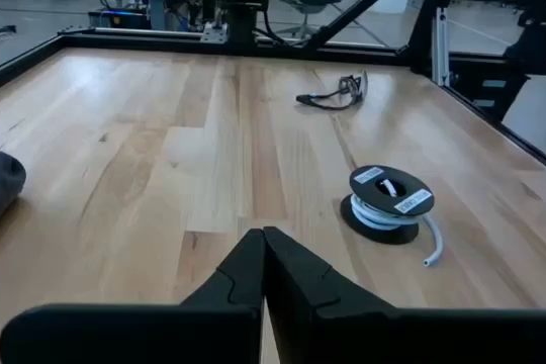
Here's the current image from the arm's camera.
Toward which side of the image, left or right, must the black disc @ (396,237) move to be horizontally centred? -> Left.
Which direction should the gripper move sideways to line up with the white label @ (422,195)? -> Right.
